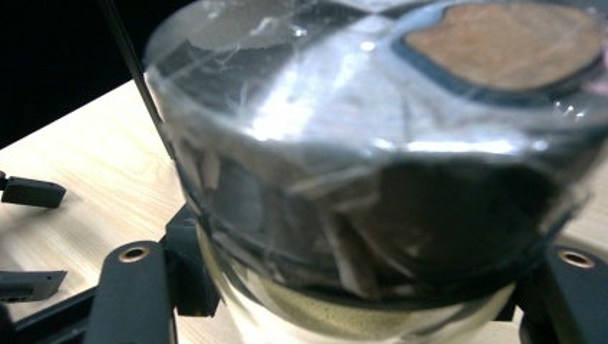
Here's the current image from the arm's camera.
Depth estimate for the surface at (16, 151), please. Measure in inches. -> About 13.8 in.
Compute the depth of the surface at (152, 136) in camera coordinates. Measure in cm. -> About 36.0 cm.
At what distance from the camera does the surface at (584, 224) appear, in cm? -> About 26.3 cm.
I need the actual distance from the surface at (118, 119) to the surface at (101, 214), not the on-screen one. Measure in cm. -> About 15.0 cm.
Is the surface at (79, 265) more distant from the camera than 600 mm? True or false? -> False.
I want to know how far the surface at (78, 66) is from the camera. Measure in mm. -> About 777 mm.
